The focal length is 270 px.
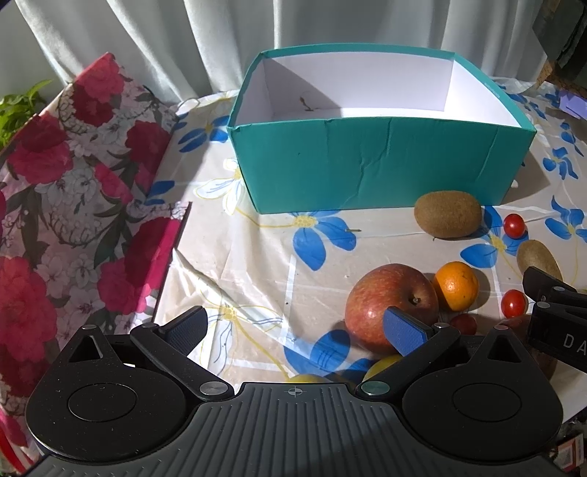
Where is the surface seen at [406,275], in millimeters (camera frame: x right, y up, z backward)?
(77, -22, -175)

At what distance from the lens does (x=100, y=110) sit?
0.277 m

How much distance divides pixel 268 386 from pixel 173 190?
0.327 metres

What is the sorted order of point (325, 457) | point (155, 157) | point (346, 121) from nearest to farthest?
point (325, 457) < point (346, 121) < point (155, 157)

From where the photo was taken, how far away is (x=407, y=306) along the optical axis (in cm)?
16.1

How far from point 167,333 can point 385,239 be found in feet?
0.694

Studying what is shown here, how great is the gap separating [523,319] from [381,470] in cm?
18.9

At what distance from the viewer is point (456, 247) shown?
235 mm

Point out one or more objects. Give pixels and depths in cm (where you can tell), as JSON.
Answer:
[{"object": "floral gift box", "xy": [73, 206], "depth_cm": 22.9}, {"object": "teal box", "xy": [367, 161], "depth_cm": 22.0}, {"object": "yellow fruit", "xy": [382, 365]}, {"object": "red apple", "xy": [382, 297], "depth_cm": 16.3}]

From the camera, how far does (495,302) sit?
19.8 cm

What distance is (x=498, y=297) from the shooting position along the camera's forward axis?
200 millimetres

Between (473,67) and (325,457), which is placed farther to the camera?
(473,67)

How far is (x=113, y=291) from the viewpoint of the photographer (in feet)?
0.839

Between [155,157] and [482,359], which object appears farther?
[155,157]

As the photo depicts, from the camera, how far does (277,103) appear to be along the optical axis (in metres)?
0.379

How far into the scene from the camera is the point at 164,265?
265 millimetres

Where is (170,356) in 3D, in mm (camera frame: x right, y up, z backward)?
(-38, -35, -74)

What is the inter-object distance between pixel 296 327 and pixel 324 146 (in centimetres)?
14.7
